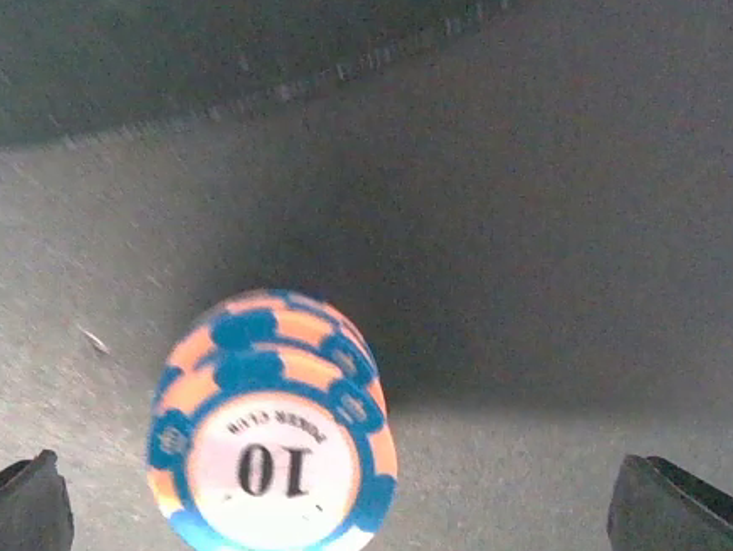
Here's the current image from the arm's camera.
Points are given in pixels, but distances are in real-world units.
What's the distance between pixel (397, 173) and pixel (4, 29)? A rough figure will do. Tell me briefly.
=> ~7 centimeters
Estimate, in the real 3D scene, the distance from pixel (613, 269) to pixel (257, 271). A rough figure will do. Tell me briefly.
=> I get 7 centimeters.
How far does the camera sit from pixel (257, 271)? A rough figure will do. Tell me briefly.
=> 12 centimeters, roughly.
